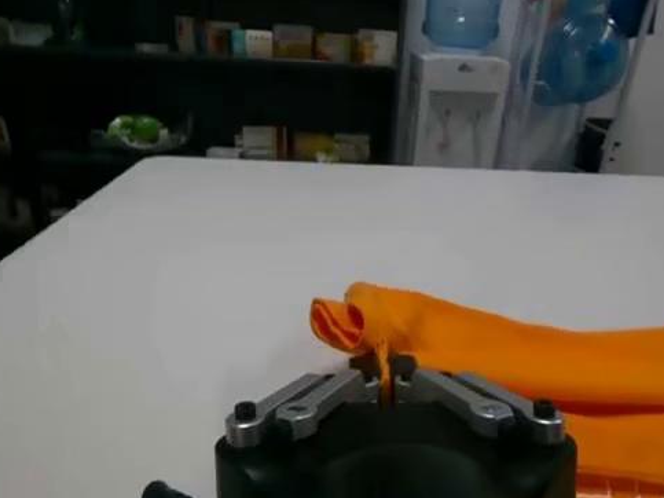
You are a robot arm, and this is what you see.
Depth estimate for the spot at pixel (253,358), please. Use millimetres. 291 mm.
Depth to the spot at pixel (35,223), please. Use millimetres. 1849 mm.
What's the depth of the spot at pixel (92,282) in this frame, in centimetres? 36.4 cm.
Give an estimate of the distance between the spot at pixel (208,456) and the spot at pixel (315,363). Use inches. 3.3 in.
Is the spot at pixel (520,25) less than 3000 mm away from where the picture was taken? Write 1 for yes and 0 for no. 1
